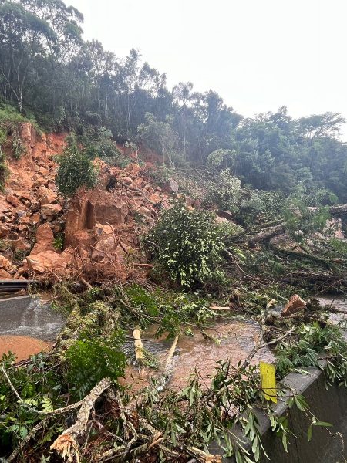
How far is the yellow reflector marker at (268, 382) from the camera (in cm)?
175.7
